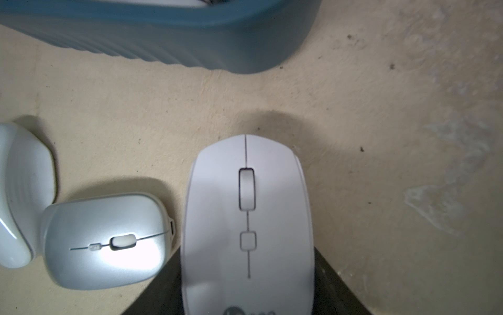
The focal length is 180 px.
Operator: Can u tell how long the silver mouse at 106,240 is
Measure in metres.
Robot: 0.096 metres, roughly.
Operator: How wide is the silver mouse at 106,240, so I know how far to open the claw? Measure in metres.
Robot: 0.057 metres
Operator: Guess how far the white mouse at 247,207 is from the lens. Measure in metres.
Robot: 0.070 metres or so.
